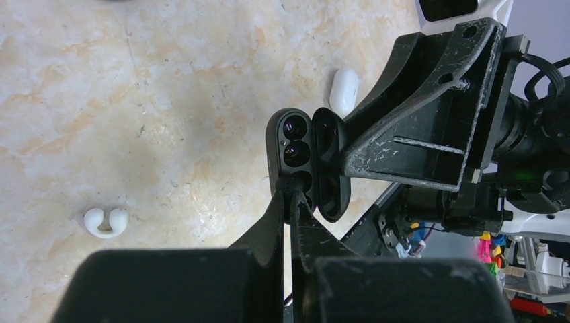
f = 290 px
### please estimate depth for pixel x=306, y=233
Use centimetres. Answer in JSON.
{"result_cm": 9.2}

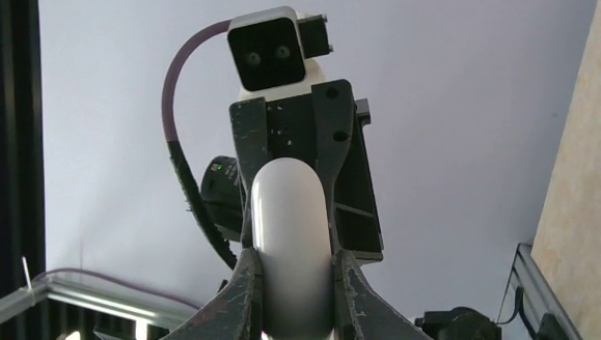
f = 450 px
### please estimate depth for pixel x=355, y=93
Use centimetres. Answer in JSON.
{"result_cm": 74.0}

